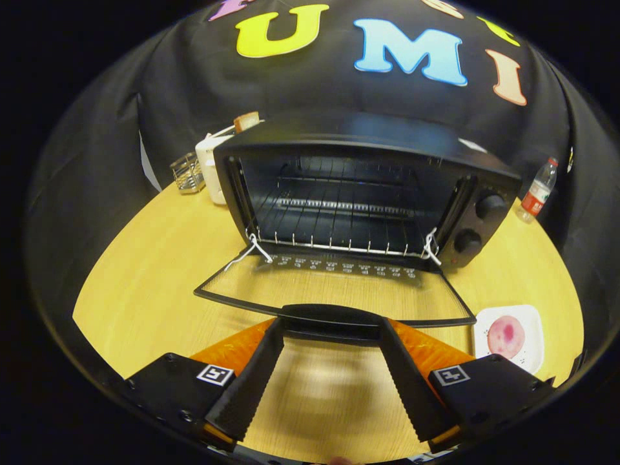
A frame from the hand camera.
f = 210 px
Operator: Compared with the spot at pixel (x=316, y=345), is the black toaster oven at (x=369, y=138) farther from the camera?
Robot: no
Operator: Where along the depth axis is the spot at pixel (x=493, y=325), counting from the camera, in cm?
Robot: Maybe 17 cm.
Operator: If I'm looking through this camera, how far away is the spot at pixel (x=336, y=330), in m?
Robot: I'd say 0.14 m.
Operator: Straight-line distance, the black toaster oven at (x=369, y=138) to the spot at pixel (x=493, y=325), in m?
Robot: About 0.32 m, straight-line.
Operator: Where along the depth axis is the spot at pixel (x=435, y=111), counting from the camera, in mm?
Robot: Depth: 442 mm.
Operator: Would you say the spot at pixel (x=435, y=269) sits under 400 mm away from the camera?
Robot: yes
